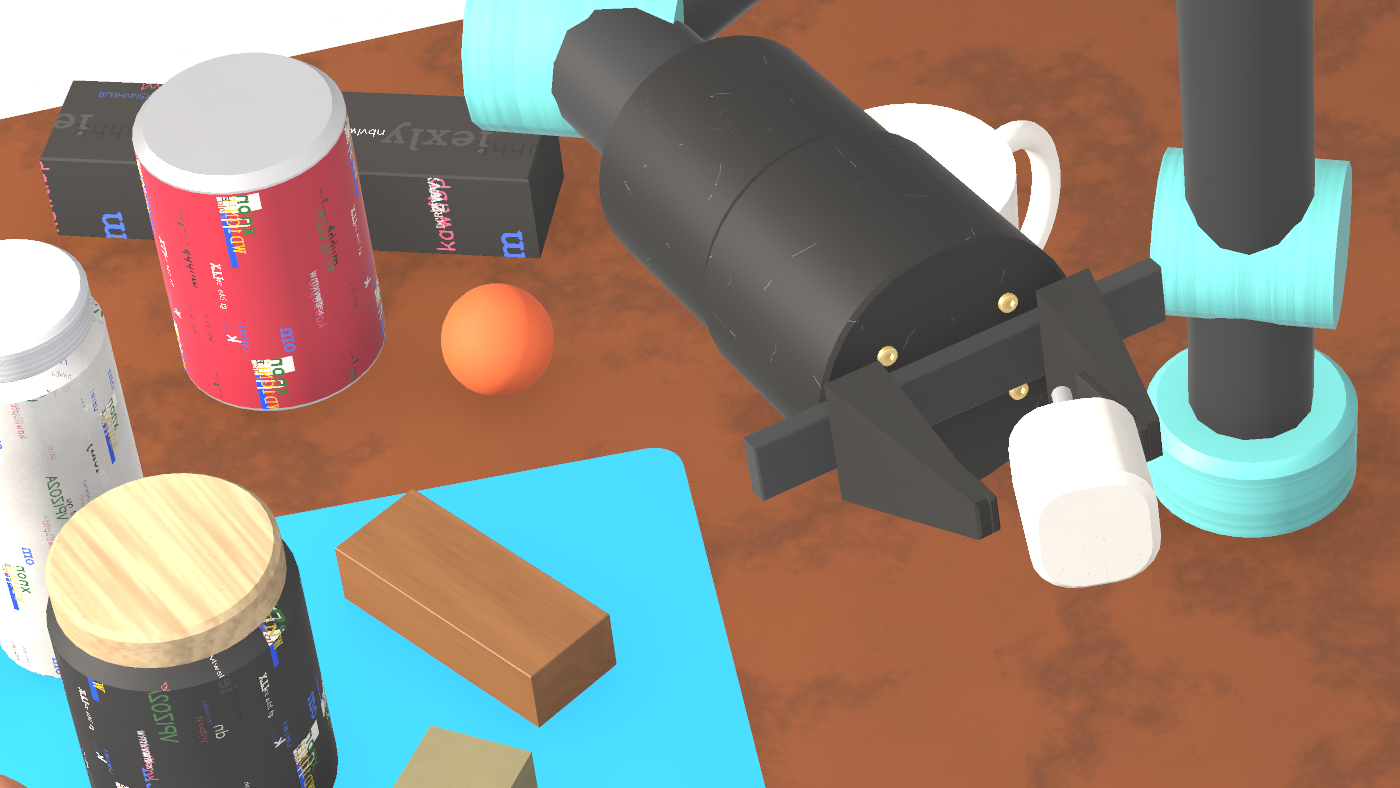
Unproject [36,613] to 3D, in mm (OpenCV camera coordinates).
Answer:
(-217, 72, 1403)

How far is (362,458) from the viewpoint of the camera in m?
1.50

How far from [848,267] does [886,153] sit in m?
0.04

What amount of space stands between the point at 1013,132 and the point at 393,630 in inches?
10.65

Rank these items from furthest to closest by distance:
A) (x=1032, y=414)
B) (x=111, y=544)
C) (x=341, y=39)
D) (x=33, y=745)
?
(x=341, y=39) > (x=33, y=745) > (x=111, y=544) > (x=1032, y=414)

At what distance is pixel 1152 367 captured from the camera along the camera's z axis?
4.914 ft

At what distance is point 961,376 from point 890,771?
360 mm

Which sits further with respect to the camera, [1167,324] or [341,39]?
[341,39]

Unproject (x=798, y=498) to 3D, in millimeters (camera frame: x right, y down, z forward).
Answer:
(34, 36, 1465)

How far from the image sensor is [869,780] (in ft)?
4.49

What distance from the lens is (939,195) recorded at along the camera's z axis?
1.04m

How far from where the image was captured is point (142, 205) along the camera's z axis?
1.58 metres

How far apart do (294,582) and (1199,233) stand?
0.31m

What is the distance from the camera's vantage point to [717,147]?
42.51 inches

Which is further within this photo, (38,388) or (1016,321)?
(38,388)

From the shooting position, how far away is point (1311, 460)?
1.41 meters

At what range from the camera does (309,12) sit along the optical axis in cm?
174.8
